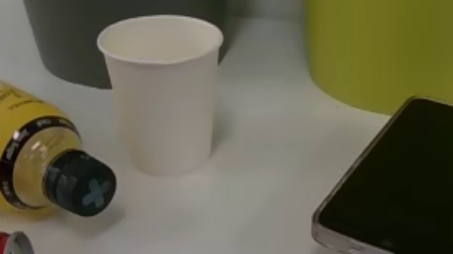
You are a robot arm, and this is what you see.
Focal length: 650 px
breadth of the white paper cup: 0.058 metres.
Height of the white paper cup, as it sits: 0.082 metres.
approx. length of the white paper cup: 0.100 metres.
